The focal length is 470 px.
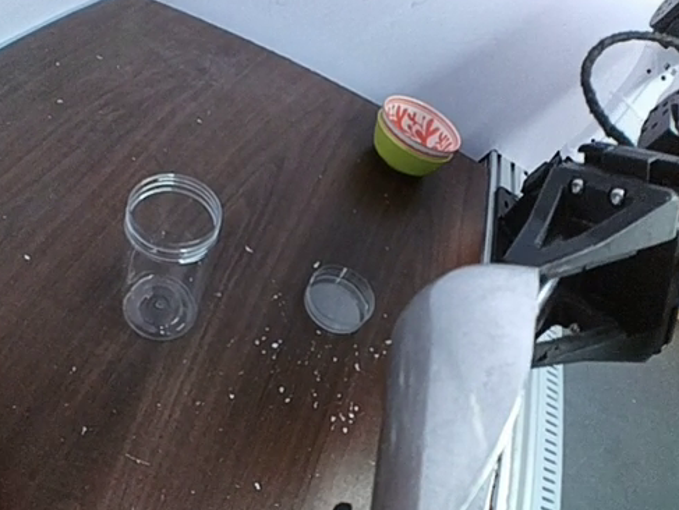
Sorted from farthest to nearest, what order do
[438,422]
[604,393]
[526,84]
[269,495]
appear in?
[526,84] → [604,393] → [269,495] → [438,422]

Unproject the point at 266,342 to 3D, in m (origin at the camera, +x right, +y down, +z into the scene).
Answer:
(-0.061, 0.073, 0.388)

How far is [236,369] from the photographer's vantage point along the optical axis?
0.36m

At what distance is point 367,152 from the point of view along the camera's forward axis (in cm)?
62.1

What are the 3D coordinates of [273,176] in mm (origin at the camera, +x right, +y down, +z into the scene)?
(-74, -88, 520)

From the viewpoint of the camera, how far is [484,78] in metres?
0.71

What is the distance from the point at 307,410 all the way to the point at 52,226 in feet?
0.91

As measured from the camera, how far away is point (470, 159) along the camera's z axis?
2.389ft

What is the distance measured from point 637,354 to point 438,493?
16.9 centimetres

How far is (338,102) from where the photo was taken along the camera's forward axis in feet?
2.22

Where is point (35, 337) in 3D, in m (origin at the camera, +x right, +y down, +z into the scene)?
(-0.234, 0.060, 0.306)

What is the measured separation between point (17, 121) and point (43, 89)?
2.63 inches

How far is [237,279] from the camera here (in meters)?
0.42

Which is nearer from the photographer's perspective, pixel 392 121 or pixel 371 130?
pixel 392 121

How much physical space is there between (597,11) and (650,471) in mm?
661

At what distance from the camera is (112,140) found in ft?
1.51

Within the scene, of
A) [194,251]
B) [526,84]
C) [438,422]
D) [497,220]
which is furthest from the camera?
[526,84]

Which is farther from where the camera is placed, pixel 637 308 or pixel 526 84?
pixel 526 84

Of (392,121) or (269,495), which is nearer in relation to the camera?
(269,495)

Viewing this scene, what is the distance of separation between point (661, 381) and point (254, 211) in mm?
631

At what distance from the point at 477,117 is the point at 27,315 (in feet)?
2.32

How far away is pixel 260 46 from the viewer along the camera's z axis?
2.295ft

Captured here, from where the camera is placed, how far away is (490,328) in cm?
9.9
